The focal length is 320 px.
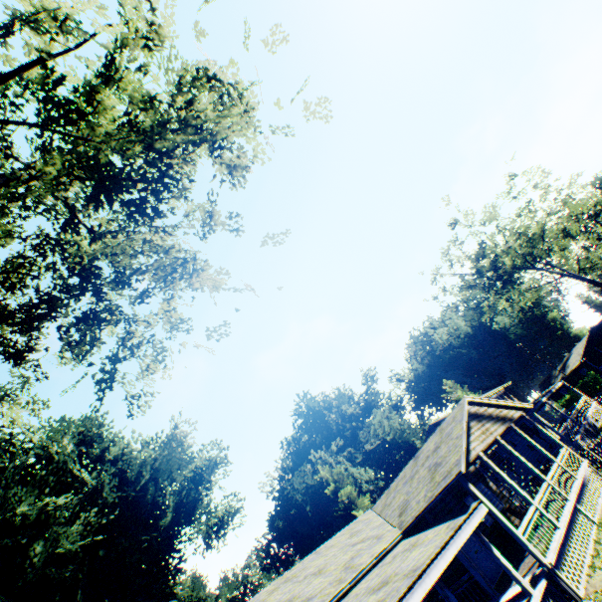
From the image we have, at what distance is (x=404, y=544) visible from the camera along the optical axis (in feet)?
40.3

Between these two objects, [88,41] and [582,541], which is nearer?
[88,41]

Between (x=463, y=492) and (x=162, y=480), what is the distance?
96.6ft

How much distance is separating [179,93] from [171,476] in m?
40.2

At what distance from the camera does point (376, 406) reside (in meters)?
60.2

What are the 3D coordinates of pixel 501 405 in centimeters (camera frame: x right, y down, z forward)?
(1165, 612, 1851)

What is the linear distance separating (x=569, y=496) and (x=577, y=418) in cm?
2004

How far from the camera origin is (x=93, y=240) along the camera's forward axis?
10.8 meters

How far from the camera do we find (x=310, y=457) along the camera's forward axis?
4596 centimetres

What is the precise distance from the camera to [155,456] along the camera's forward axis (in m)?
36.7

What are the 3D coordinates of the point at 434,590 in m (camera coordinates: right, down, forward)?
(5.61, 12.21, 13.18)

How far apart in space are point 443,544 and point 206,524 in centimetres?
3406

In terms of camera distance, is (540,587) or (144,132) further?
(540,587)

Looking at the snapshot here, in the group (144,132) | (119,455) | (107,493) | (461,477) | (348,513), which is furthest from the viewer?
(348,513)

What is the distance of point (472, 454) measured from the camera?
13.9 metres

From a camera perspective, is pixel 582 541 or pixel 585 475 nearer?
pixel 582 541

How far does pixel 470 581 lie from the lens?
476 inches

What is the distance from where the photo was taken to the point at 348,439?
48.9 m

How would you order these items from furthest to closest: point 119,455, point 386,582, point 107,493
point 119,455 → point 107,493 → point 386,582

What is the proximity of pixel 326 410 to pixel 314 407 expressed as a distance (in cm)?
222

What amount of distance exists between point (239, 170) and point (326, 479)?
1563 inches

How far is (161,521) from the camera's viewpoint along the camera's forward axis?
113 feet

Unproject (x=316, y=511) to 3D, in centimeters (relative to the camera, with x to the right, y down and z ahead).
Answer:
(218, 2902, 4307)
